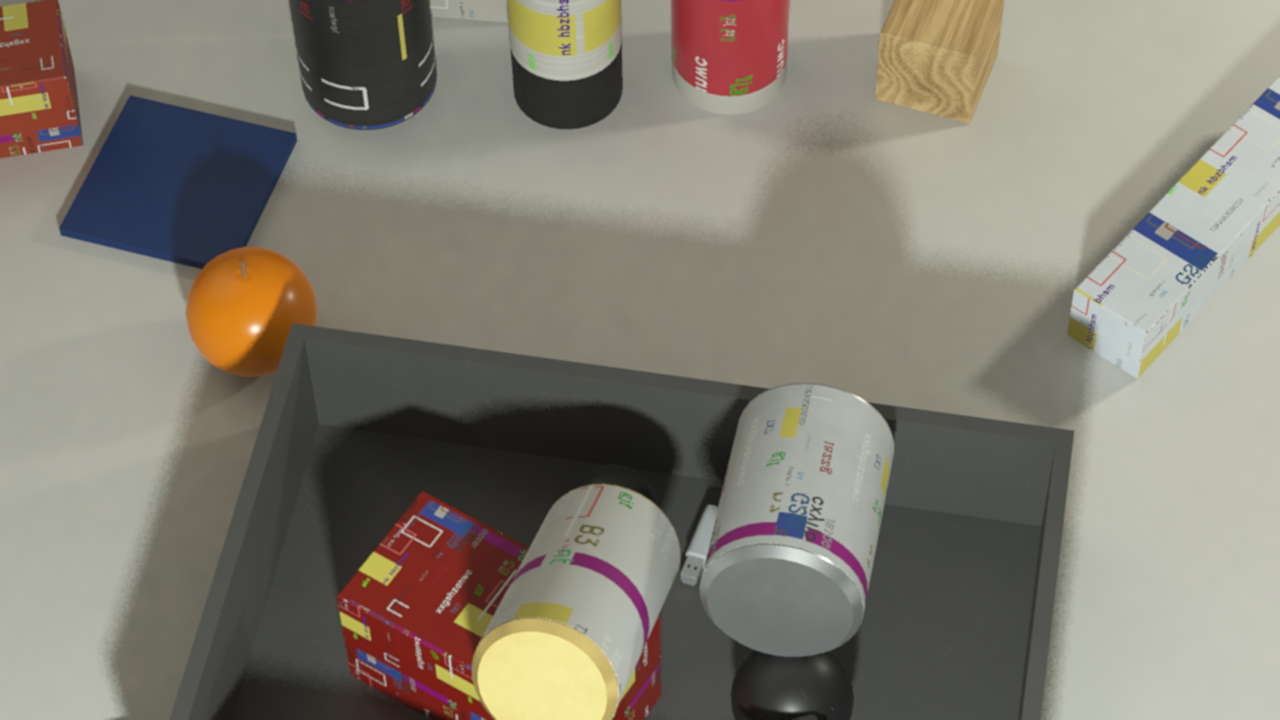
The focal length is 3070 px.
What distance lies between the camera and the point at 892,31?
1629 mm

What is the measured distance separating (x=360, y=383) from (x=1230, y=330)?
17.56 inches

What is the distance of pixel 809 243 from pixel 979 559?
21.3 centimetres

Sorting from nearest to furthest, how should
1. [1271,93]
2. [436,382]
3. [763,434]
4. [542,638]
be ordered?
[542,638] → [763,434] → [436,382] → [1271,93]

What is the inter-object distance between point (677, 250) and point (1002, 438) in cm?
24.1

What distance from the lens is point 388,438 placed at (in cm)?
153.9

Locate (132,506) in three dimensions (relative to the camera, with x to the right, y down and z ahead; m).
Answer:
(-0.251, 0.073, 1.520)

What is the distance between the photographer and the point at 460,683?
4.571 feet

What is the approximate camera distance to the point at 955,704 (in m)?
1.44

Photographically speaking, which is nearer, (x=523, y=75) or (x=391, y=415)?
(x=391, y=415)

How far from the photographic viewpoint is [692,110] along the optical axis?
166.9cm

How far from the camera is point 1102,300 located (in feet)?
5.05

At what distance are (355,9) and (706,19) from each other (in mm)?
184

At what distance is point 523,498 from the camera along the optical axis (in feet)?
4.97

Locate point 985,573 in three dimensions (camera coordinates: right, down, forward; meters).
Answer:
(0.167, 0.103, 1.487)

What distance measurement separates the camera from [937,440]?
146.1 cm

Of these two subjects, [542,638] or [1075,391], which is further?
[1075,391]
